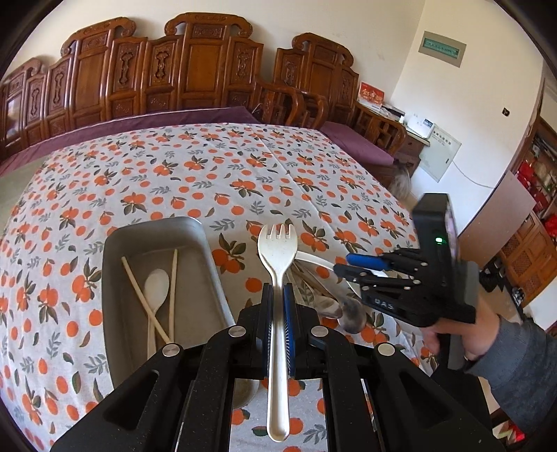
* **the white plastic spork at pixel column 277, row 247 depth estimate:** 14.2 cm
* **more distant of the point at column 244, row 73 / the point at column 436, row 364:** the point at column 244, row 73
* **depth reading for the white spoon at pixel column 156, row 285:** 20.4 cm
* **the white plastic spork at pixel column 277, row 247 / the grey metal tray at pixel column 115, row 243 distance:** 19.5 cm
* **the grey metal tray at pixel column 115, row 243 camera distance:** 19.5 cm
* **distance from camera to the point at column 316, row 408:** 16.9 cm
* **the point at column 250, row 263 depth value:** 27.9 cm
